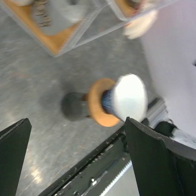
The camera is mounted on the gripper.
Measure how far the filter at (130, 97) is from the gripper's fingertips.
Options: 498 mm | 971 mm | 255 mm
255 mm
